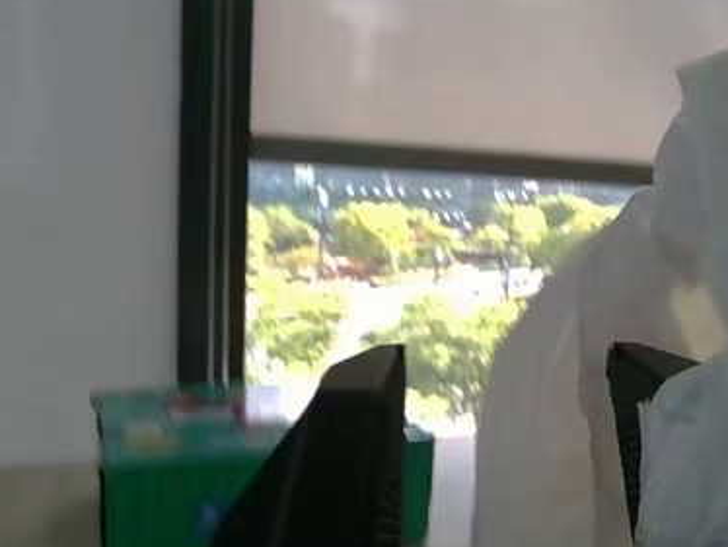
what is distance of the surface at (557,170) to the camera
I'd say 85.4 cm.
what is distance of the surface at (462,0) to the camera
I'd say 81.3 cm.
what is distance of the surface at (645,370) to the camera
I'd say 8.4 cm.
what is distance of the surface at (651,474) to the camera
I'd say 6.7 cm.
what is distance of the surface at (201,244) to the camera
I'd say 72.2 cm.
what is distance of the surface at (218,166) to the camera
I'd say 72.9 cm.
